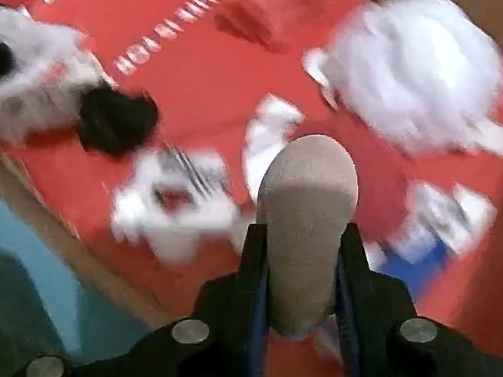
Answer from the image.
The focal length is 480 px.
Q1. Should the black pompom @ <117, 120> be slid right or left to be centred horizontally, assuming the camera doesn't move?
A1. right

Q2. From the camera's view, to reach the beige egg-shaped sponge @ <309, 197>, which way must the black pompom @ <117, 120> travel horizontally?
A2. right

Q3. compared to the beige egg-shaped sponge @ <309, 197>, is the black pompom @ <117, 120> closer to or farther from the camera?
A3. farther

